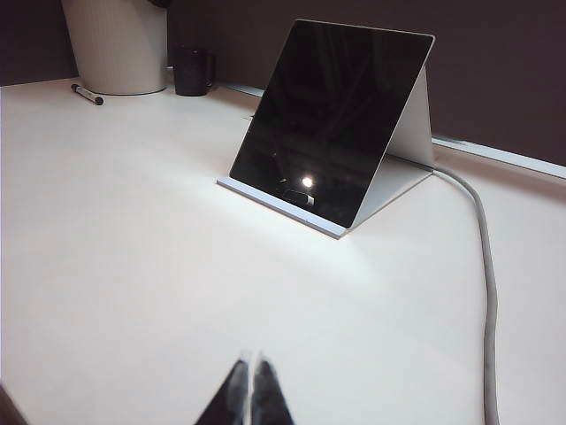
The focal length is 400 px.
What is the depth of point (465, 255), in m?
0.413
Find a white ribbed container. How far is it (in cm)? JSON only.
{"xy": [117, 45], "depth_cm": 86.0}
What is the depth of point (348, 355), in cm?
29.1
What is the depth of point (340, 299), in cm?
34.3
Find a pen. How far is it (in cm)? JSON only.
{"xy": [87, 93], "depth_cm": 86.9}
